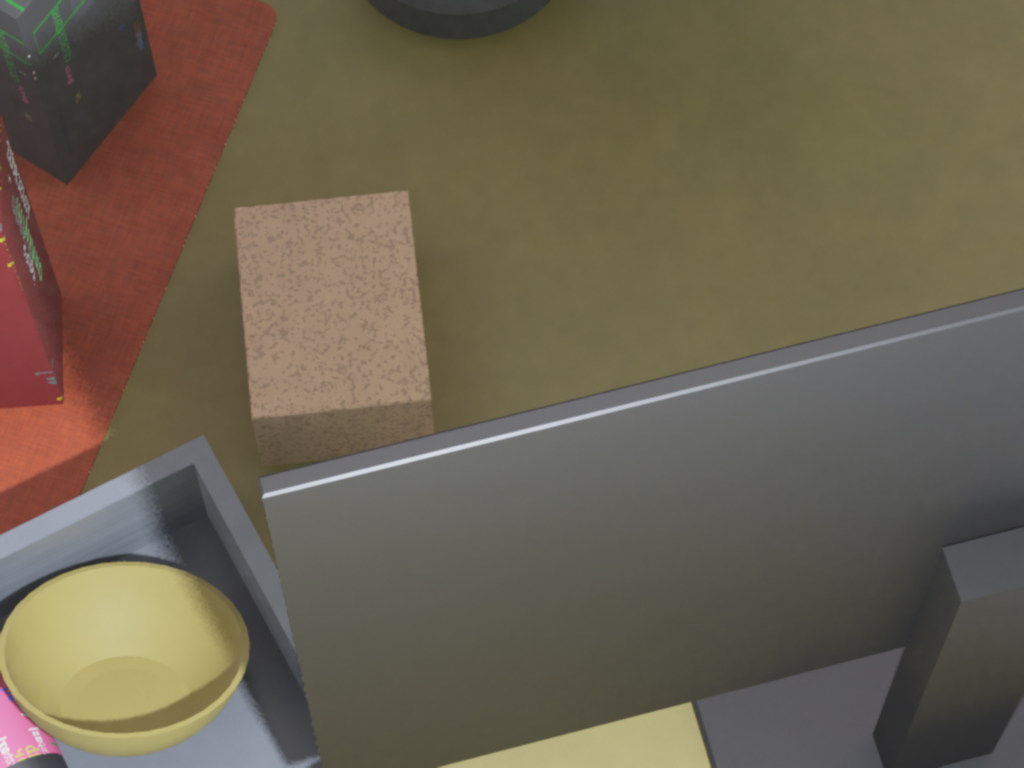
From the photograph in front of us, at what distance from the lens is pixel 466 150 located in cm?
162.6

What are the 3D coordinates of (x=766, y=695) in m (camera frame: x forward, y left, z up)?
(1.490, -0.129, -0.158)

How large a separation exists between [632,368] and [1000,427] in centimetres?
46.8

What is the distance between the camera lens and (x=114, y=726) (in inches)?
57.48

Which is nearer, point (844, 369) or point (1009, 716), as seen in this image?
point (844, 369)

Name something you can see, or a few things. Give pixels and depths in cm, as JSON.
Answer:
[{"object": "box", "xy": [332, 326], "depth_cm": 151.2}]

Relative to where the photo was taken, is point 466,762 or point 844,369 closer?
point 844,369

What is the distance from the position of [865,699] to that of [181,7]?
1.804 feet

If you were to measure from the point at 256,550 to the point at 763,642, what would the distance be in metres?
0.286

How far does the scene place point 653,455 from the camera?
41.45 inches

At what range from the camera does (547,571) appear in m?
1.135

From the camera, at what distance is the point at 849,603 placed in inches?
50.24

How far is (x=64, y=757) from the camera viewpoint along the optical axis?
4.869ft

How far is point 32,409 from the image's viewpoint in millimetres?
1564

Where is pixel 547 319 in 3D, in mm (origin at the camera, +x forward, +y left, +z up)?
(1585, -19, 35)

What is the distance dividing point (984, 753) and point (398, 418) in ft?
1.120

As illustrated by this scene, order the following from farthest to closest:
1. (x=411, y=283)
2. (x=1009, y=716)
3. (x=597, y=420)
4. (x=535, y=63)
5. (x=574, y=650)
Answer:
(x=535, y=63)
(x=411, y=283)
(x=1009, y=716)
(x=574, y=650)
(x=597, y=420)

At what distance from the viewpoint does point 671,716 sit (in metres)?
1.496
